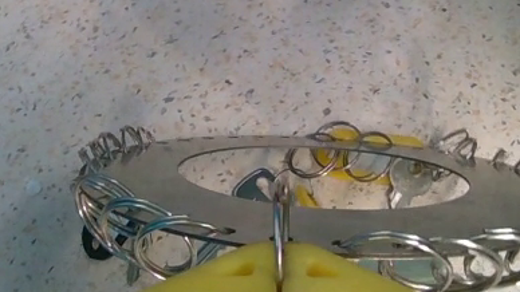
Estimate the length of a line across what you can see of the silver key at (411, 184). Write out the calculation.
Physical span ≈ 1.7 cm
Edges: (390, 184), (430, 184)
Span in pixels = 430 − 390 = 40 px
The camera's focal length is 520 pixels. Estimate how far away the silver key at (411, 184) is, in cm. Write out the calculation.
Depth = focal length × physical span ÷ span in pixels = 520 × 1.7 ÷ 40 = 22.1 cm
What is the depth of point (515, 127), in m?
0.225
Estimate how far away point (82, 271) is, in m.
0.219
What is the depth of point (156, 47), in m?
0.258
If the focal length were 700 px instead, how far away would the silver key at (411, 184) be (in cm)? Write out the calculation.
Depth = focal length × physical span ÷ span in pixels = 700 × 1.7 ÷ 40 = 29.8 cm
